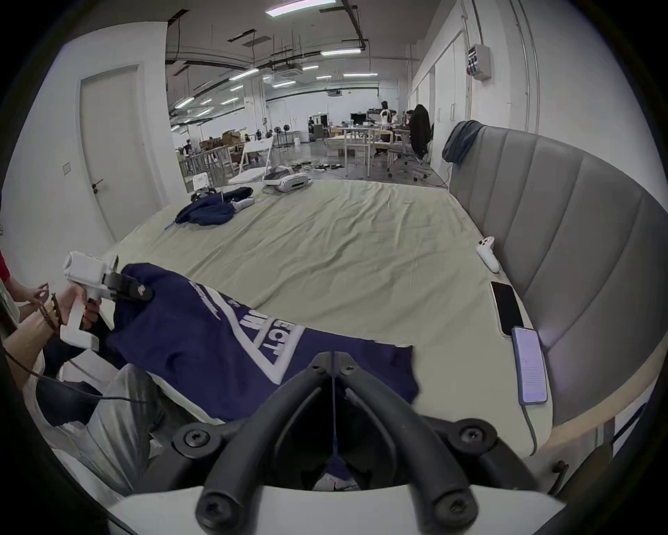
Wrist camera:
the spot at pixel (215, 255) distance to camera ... 52.9 centimetres.
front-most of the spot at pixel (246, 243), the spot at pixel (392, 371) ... The spot at pixel (392, 371).
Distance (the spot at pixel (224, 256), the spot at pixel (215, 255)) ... 3.8 centimetres.
